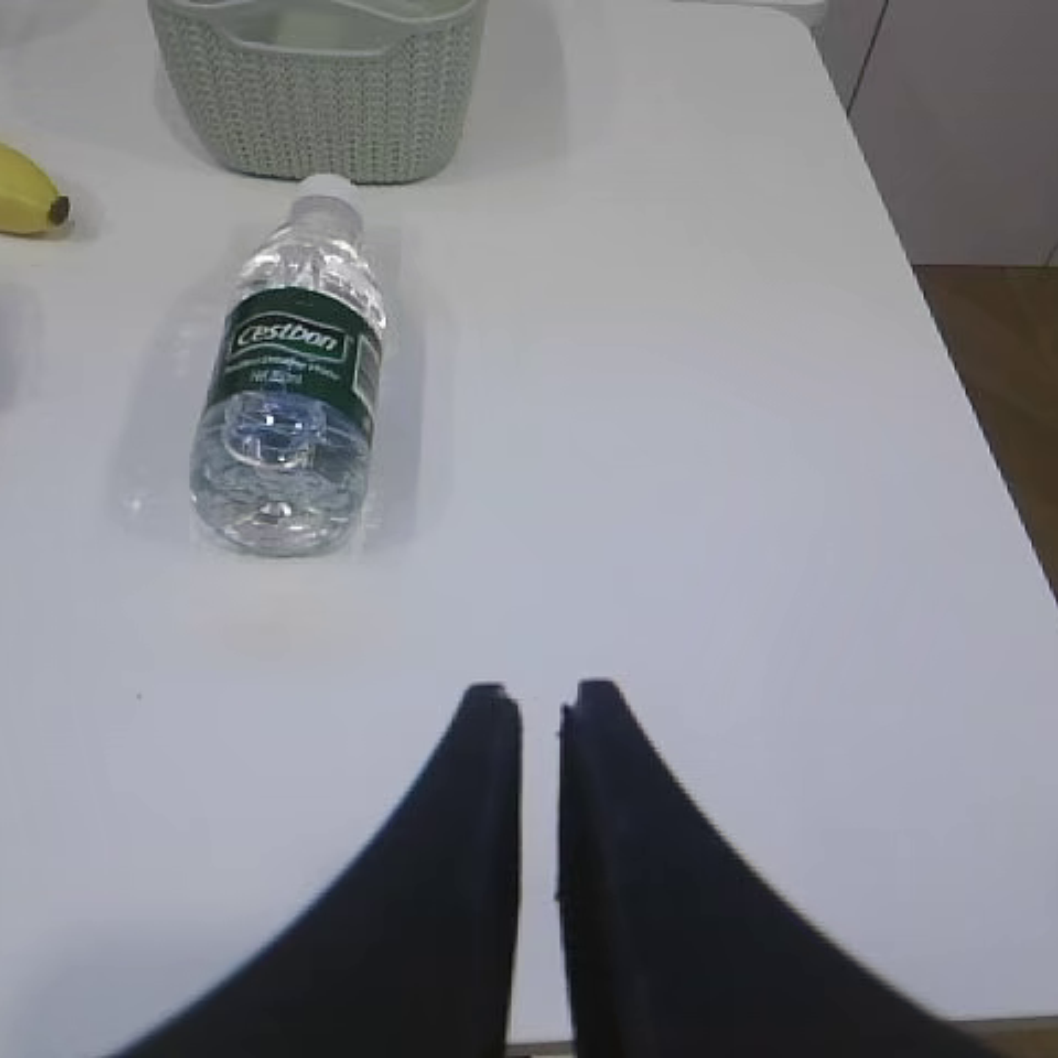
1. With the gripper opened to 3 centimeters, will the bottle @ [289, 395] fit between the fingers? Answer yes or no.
no
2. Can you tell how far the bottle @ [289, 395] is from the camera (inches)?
around 14.5 inches
